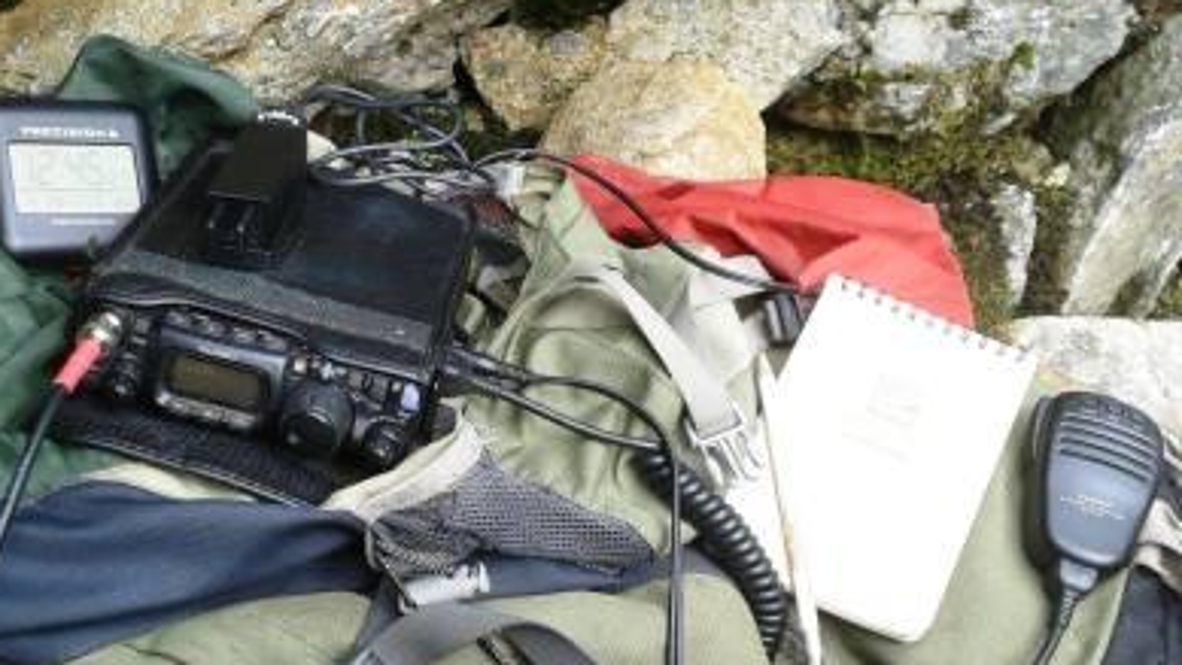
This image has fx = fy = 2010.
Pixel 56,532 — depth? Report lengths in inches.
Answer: I'd estimate 27.5 in.
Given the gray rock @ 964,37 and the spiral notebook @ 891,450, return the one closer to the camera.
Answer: Should be the spiral notebook.
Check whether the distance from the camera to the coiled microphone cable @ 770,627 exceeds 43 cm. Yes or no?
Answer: Yes
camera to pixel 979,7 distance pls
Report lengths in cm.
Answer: It's 108.4 cm away.
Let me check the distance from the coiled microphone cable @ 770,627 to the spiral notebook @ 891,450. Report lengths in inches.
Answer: 3.8 in
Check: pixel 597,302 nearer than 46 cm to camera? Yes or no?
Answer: No
